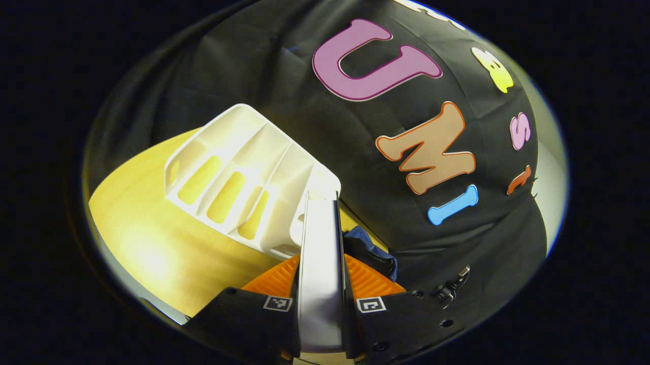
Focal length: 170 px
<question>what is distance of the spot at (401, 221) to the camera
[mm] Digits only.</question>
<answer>630</answer>
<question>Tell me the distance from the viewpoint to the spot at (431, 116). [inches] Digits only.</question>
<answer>13.1</answer>
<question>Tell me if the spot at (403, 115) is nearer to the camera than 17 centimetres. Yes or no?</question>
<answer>No</answer>
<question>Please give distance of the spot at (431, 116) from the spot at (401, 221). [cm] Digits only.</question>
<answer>49.2</answer>
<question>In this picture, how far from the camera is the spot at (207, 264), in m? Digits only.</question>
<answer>0.214</answer>
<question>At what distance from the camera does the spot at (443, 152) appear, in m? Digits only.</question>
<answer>0.393</answer>
